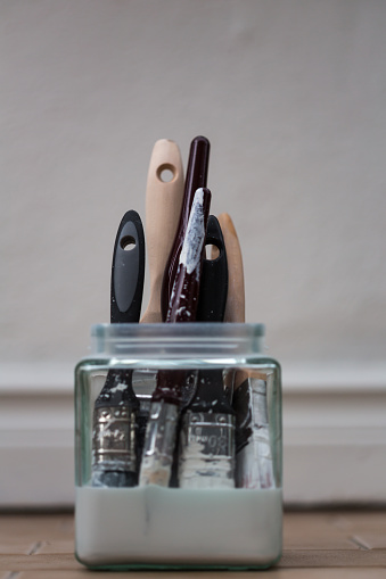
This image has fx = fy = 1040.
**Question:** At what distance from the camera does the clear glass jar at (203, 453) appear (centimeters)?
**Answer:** 58.1 centimeters from the camera.

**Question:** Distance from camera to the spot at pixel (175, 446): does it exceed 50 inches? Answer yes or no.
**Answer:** no

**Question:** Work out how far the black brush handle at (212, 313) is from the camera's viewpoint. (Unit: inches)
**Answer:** I'd estimate 24.7 inches.

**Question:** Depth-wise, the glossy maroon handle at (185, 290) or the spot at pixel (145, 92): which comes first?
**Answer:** The glossy maroon handle at (185, 290) is closer to the camera.

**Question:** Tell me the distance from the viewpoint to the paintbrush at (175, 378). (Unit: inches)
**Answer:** Approximately 23.5 inches.

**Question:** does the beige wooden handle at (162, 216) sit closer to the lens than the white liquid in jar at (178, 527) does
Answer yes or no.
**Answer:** no

